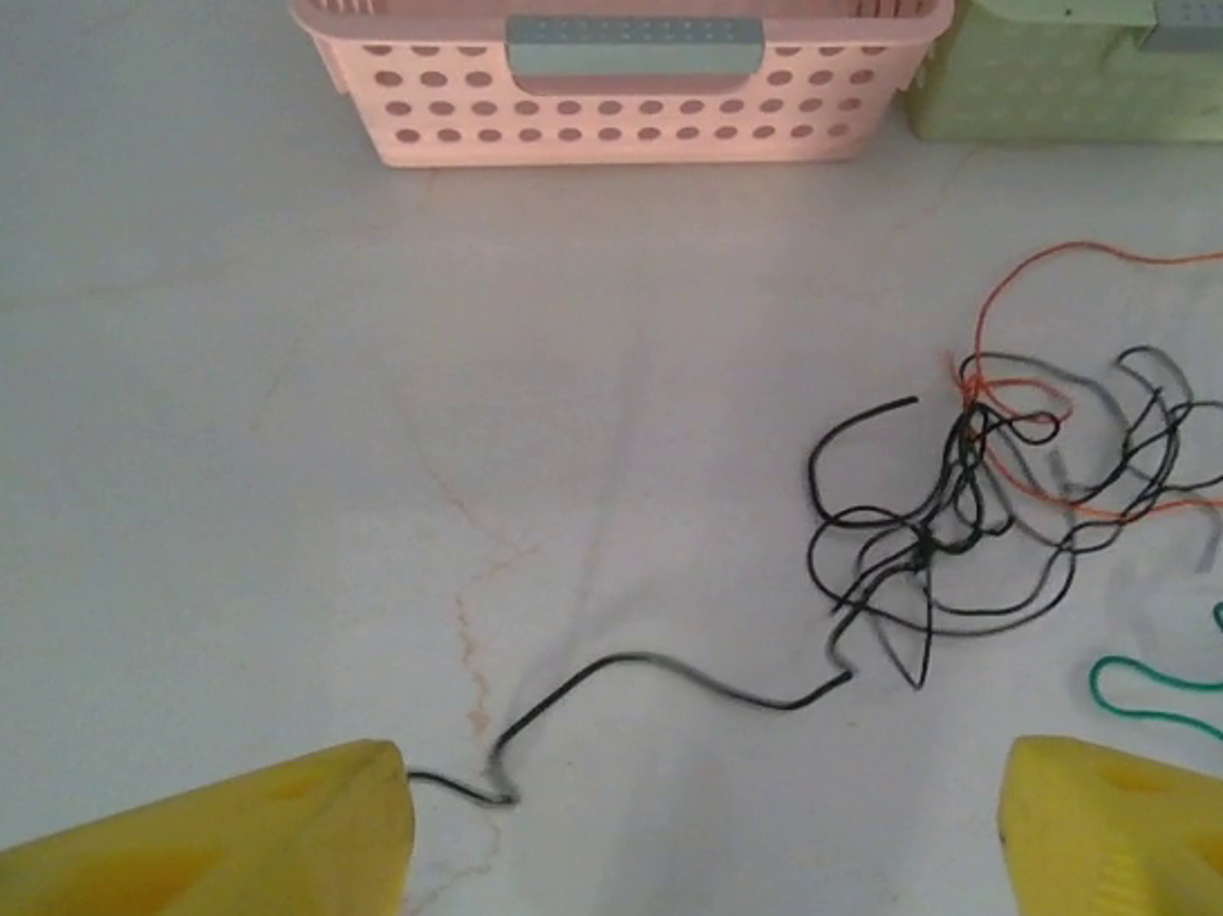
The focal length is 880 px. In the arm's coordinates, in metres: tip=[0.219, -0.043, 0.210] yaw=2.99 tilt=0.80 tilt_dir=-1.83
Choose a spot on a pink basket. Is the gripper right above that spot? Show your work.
Pink basket: pixel (482, 41)
Going straight down, the gripper lands at: (638, 777)
Gap right in the image: about -0.052 m
Gap up in the image: about 0.209 m
Image right, in the arm's axes = (cos(yaw), sin(yaw)) = (cos(2.99), sin(2.99)) = (-0.989, 0.151)
Image up, in the arm's axes = (-sin(yaw), cos(yaw)) = (-0.151, -0.989)
Move = gap right * image right + gap up * image up = -0.052 * (-0.989, 0.151) + 0.209 * (-0.151, -0.989) = (0.020, -0.215) m
Goal = tip + move = (0.219, -0.043) + (0.020, -0.215) = (0.239, -0.258) m
Length of the move = sqrt(0.020^2 + (-0.215)^2) = 0.216 m
Lined up (within 0.02 m)? 0.216 >= 0.02, so no
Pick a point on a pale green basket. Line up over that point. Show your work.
Pale green basket: pixel (1056, 48)
Going straight down, the gripper lands at: (638, 777)
Gap right in the image: about 0.140 m
Gap up in the image: about 0.237 m
Image right, in the arm's axes = (cos(yaw), sin(yaw)) = (cos(2.99), sin(2.99)) = (-0.989, 0.151)
Image up, in the arm's axes = (-sin(yaw), cos(yaw)) = (-0.151, -0.989)
Move = gap right * image right + gap up * image up = 0.140 * (-0.989, 0.151) + 0.237 * (-0.151, -0.989) = (-0.174, -0.213) m
Goal = tip + move = (0.219, -0.043) + (-0.174, -0.213) = (0.045, -0.256) m
Length of the move = sqrt((-0.174)^2 + (-0.213)^2) = 0.275 m
Lined up to begin with (within 0.02 m)? 0.275 >= 0.02, so no
